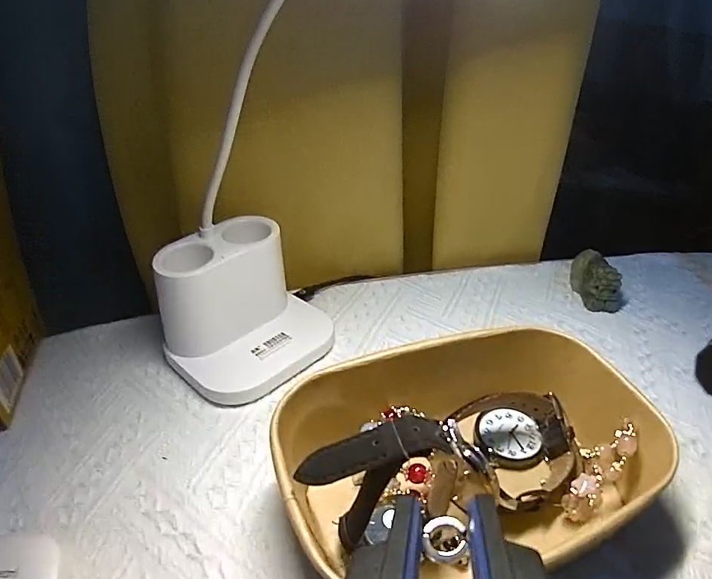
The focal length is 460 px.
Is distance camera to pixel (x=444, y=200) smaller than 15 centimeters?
No

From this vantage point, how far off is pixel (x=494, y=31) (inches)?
11.2 inches

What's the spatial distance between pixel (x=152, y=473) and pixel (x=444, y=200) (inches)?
11.6 inches

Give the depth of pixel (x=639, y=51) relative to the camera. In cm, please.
37.1 centimeters

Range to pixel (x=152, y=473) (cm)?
21.7 centimeters

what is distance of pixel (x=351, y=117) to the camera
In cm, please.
31.7 centimeters

